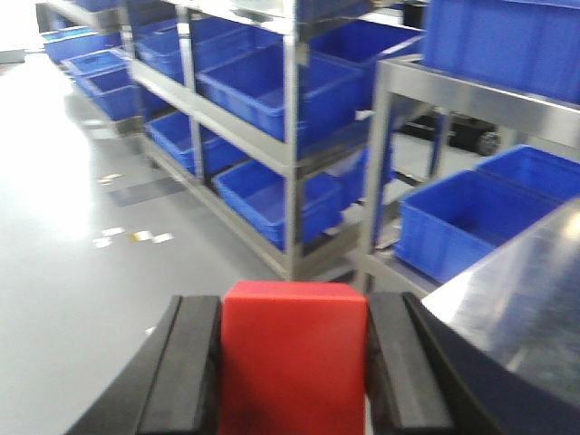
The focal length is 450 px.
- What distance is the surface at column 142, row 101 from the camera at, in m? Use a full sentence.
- The camera's distance to the surface at column 142, row 101 comes out to 2.23 meters.
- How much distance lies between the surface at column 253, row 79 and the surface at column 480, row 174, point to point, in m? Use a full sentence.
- The vector from the surface at column 253, row 79 to the surface at column 480, row 174 has a length of 0.86 meters.
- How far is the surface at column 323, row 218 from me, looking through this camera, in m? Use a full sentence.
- The surface at column 323, row 218 sits 1.56 meters from the camera.
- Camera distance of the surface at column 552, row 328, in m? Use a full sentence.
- The range from the camera to the surface at column 552, row 328 is 0.44 meters.
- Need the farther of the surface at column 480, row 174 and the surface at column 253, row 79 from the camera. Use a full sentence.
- Of the surface at column 480, row 174 and the surface at column 253, row 79, the more remote from the camera is the surface at column 253, row 79.
